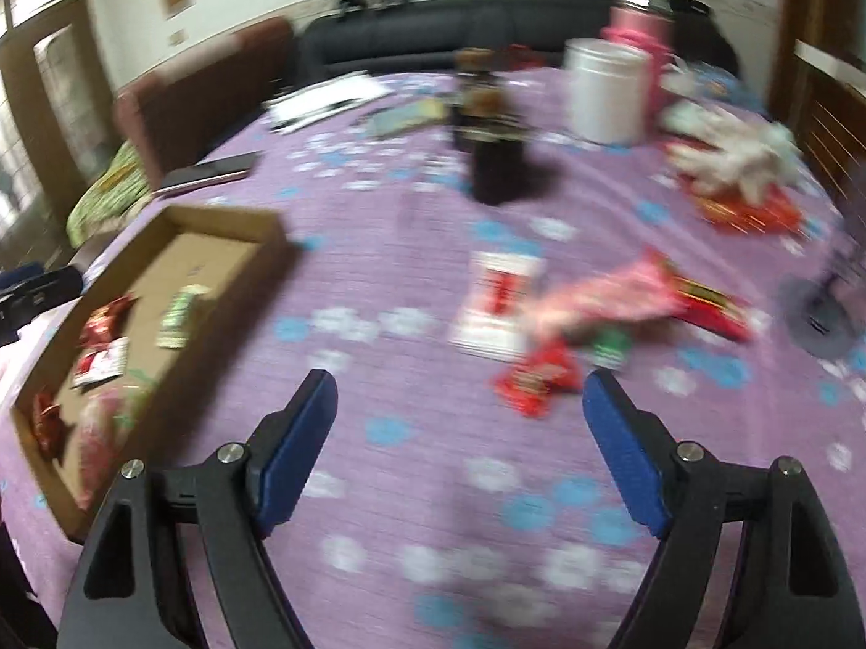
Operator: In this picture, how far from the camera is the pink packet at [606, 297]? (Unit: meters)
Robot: Somewhere near 0.192 m.
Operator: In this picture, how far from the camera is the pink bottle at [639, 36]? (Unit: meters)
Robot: Somewhere near 0.353 m.
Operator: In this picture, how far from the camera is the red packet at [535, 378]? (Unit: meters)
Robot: Somewhere near 0.186 m.
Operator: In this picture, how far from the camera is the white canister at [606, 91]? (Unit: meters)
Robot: Somewhere near 0.338 m.
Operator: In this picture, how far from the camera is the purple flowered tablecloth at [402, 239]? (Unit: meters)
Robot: Somewhere near 0.292 m.
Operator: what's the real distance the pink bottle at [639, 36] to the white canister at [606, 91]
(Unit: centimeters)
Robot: Straight line: 11.8 cm.
